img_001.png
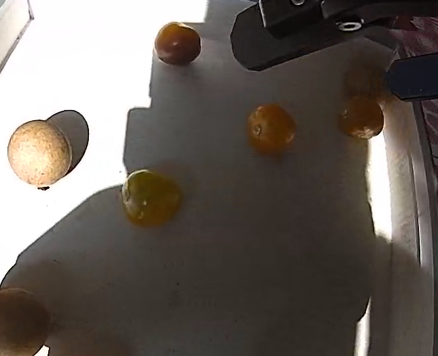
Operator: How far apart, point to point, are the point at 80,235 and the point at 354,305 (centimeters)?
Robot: 11.3 centimeters
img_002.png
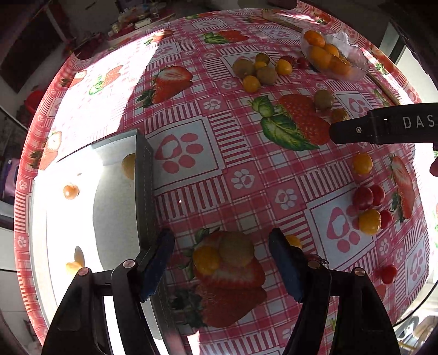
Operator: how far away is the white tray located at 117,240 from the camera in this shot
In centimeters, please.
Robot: 13.2 centimeters
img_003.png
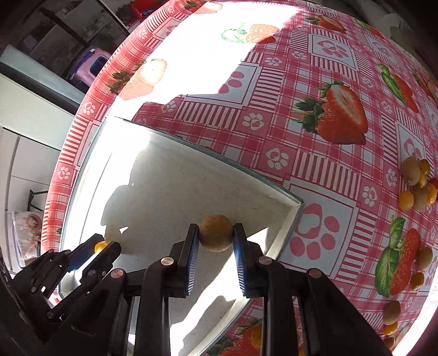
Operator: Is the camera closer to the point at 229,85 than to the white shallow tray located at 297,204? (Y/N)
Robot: N
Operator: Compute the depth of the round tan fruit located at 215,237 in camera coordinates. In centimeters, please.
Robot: 10.9 centimeters
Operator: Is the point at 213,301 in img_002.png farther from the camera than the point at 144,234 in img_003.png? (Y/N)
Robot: N
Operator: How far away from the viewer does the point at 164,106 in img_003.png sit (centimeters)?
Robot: 17.4 centimeters
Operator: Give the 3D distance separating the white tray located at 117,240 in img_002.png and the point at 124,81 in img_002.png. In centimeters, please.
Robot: 25.4 centimeters
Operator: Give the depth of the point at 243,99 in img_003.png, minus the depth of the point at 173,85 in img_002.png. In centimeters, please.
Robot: -4.1 centimeters
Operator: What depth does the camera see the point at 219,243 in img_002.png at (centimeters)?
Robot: 11.7 centimeters
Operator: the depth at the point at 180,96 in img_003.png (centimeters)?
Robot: 17.1 centimeters
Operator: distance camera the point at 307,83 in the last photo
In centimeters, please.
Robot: 13.4 centimeters
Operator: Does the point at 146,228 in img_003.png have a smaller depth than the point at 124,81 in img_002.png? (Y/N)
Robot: Y
